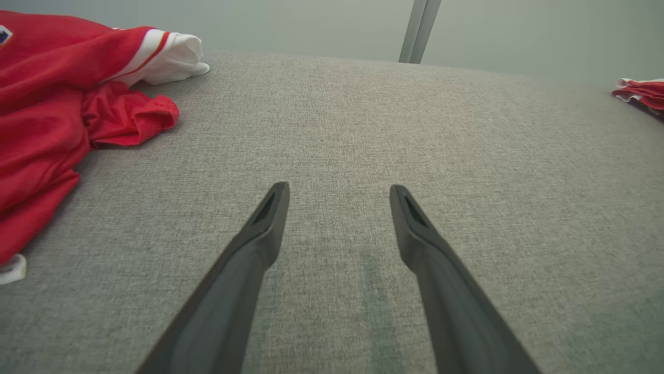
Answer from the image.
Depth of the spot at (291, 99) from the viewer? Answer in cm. 21.9 cm
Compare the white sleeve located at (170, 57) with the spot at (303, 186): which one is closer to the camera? the spot at (303, 186)
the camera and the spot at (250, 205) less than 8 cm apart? nope
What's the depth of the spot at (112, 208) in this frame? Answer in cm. 13.1 cm
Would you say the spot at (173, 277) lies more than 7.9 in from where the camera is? nope
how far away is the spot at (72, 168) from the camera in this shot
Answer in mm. 146 mm
